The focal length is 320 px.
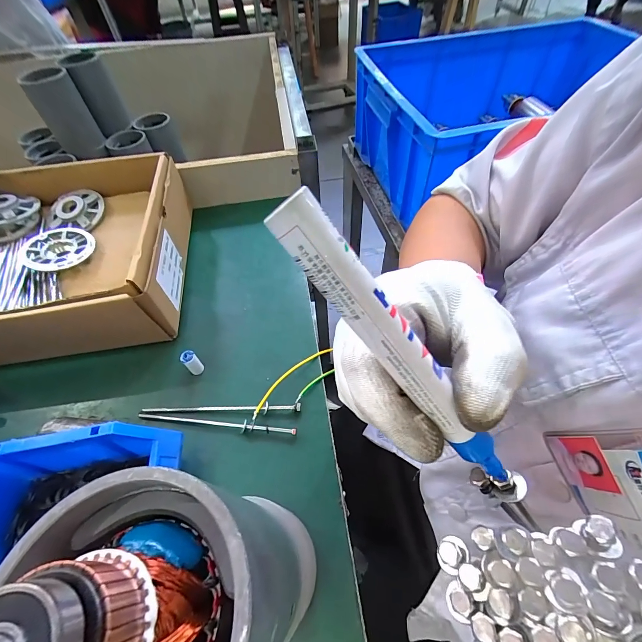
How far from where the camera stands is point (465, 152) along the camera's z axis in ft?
1.374

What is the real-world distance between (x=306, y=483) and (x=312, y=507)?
0.063ft

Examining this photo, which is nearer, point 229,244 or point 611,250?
point 611,250

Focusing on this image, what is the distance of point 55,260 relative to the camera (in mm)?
392

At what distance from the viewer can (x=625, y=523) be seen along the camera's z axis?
15.1cm

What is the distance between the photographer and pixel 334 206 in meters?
2.002

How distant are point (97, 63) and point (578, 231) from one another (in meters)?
0.846

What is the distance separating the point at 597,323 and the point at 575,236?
72 millimetres

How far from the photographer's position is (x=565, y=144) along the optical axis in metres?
0.209

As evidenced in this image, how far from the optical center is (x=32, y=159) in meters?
0.640

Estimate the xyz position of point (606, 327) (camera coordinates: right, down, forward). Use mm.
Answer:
(148, 3, 167)

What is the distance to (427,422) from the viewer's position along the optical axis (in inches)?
4.34

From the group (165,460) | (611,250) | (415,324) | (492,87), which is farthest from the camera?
(492,87)

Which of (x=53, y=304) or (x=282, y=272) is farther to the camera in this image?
(x=282, y=272)

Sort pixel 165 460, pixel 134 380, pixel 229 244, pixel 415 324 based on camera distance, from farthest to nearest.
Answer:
pixel 229 244 → pixel 134 380 → pixel 165 460 → pixel 415 324

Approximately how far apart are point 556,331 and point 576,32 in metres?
0.913

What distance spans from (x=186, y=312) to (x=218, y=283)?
6.0 centimetres

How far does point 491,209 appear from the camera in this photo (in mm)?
261

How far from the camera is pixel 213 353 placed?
37.1 centimetres

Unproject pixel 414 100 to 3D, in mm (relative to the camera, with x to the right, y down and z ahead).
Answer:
(208, -489, 712)

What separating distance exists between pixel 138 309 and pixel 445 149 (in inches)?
15.84

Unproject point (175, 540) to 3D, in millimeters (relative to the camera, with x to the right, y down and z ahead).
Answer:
(-49, 74, 108)

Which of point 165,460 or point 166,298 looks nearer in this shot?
point 165,460
